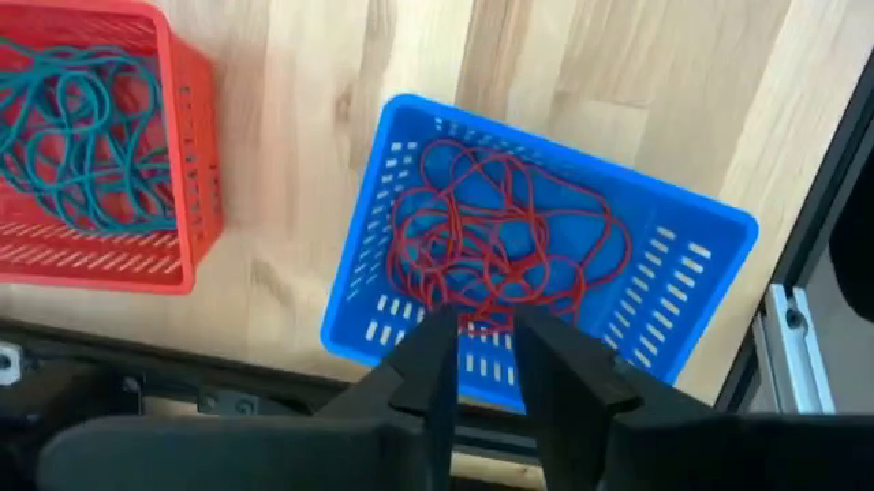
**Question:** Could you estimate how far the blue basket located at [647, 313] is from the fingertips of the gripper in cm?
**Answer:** 13.7 cm.

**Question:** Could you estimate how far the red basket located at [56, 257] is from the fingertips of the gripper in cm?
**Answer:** 21.1 cm.

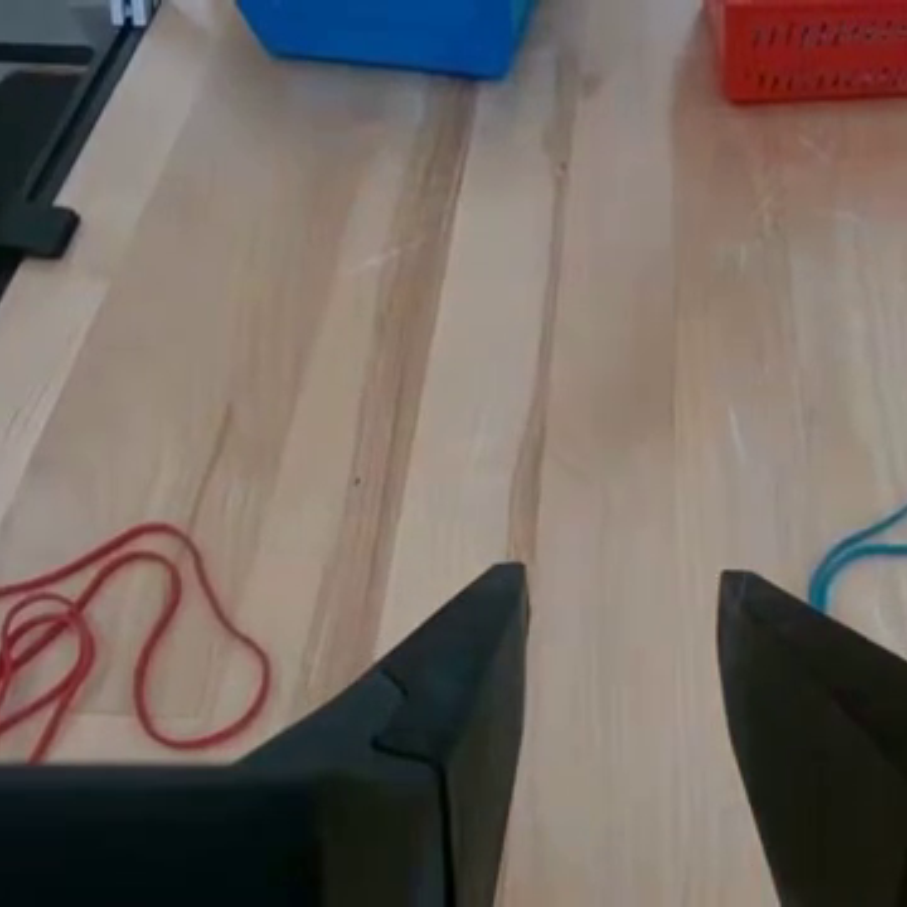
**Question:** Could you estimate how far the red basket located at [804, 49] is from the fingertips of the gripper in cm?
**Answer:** 33.0 cm.

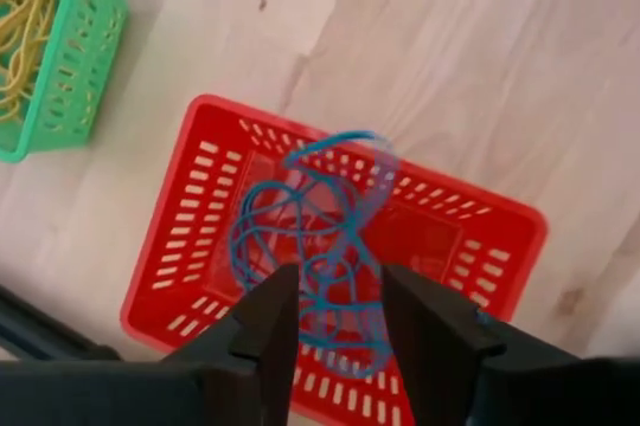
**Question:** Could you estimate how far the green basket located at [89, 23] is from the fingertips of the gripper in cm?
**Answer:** 18.8 cm.

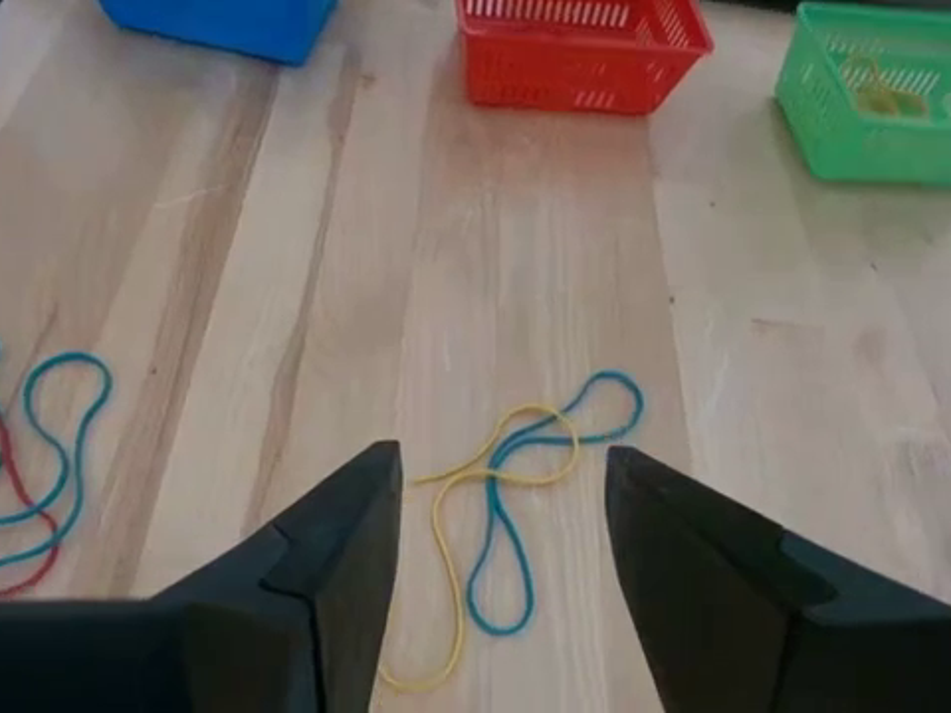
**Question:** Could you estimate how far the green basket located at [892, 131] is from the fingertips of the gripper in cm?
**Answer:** 38.4 cm.

